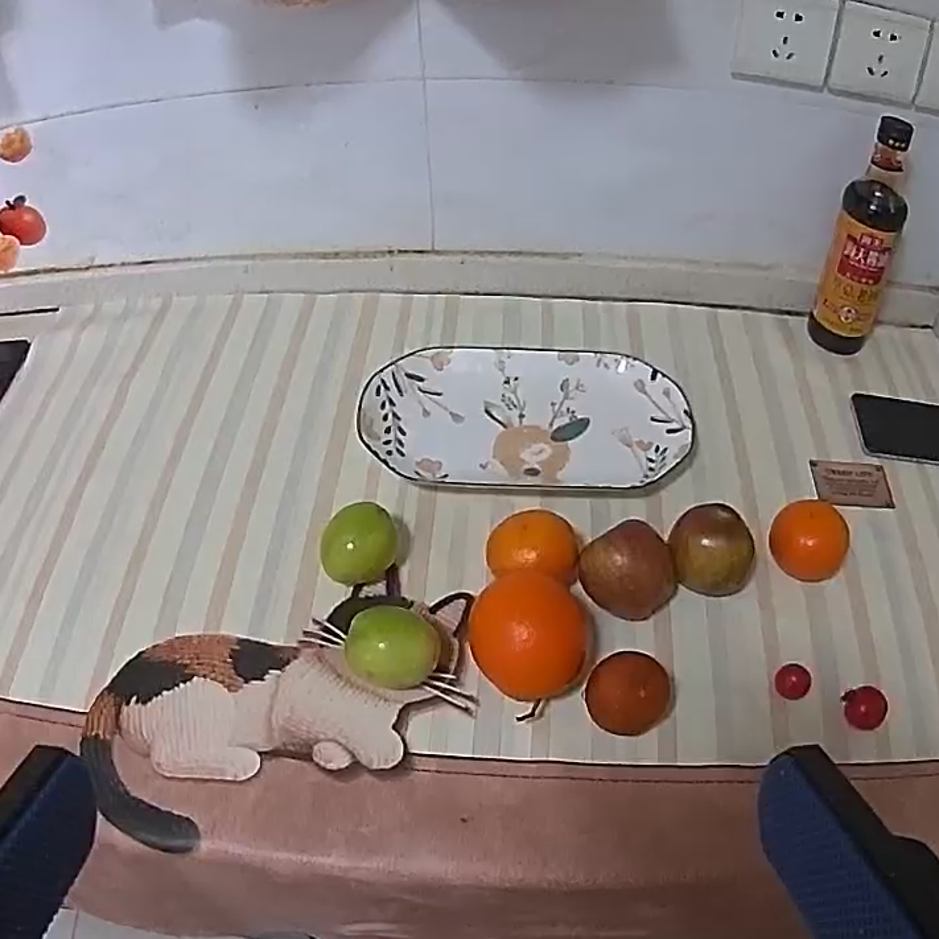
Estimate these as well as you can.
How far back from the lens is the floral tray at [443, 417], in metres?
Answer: approx. 0.691 m
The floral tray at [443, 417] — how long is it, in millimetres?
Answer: approx. 283 mm
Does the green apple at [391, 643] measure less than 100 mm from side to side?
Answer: yes
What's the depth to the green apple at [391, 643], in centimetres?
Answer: approx. 52.4 cm
